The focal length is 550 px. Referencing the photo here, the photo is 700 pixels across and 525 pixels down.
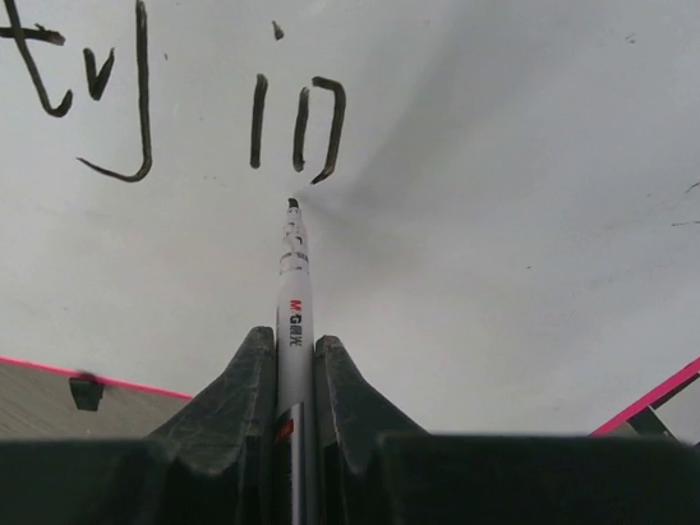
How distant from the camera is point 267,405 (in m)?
0.102

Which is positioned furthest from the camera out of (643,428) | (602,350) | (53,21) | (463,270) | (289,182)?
(643,428)

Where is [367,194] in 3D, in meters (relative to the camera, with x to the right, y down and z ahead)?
(0.006, -0.024, 0.197)

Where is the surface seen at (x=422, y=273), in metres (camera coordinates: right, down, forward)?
(0.029, 0.005, 0.228)

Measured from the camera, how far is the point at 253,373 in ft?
0.359

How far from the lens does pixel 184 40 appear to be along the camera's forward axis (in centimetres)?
16.2

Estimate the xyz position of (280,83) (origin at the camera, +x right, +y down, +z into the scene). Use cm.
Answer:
(-2.1, -5.4, 16.8)

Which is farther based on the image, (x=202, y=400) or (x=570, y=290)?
(x=570, y=290)

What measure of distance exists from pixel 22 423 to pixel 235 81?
32.4 cm

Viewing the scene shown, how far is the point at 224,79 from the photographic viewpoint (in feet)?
0.556

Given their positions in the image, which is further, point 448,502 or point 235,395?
point 235,395

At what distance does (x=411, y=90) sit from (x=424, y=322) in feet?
0.339

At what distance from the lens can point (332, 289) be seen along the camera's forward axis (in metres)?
0.234

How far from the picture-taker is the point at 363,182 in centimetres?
19.2

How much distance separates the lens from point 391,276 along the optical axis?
0.230 meters

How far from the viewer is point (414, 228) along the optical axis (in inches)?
8.18

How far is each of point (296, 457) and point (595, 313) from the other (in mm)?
184

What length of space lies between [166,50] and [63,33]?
0.103 feet

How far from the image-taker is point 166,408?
0.369 meters

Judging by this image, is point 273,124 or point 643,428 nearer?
point 273,124

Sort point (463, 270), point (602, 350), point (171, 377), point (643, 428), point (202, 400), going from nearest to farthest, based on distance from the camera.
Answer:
point (202, 400) → point (463, 270) → point (602, 350) → point (171, 377) → point (643, 428)

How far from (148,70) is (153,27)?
0.60 inches

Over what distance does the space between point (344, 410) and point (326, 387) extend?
0.014 m
